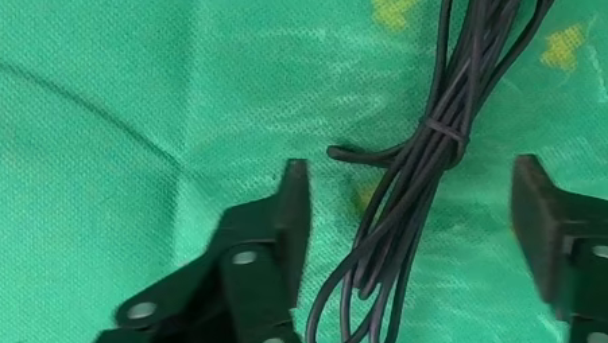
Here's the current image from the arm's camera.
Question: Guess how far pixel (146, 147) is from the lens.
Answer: 0.190 metres

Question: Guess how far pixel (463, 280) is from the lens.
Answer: 0.203 metres

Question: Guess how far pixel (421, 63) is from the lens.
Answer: 0.183 metres

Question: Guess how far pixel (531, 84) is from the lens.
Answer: 0.184 metres

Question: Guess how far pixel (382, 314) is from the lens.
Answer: 0.196 metres

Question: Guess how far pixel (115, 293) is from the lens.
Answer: 0.203 metres

